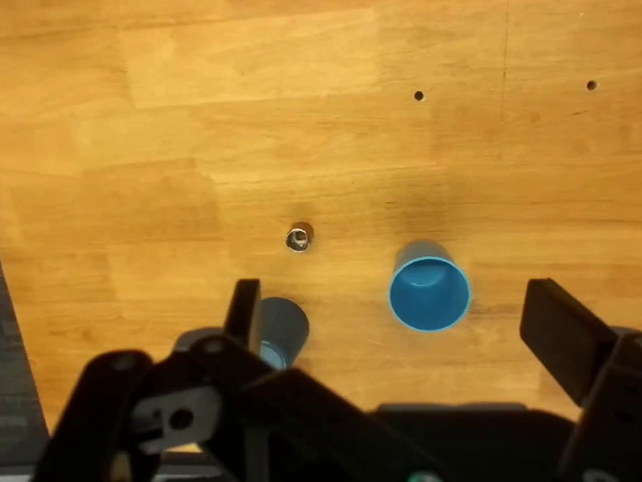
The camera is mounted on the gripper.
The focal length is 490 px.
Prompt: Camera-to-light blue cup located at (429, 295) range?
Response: 516 millimeters

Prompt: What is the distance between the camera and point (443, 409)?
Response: 97 millimeters

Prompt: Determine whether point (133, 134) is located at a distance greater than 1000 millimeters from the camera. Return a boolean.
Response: False

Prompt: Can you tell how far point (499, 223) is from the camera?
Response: 520 millimeters

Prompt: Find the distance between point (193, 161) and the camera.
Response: 545 millimeters

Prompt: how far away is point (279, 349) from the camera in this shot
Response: 510 millimeters

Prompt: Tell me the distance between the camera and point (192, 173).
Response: 550 millimeters

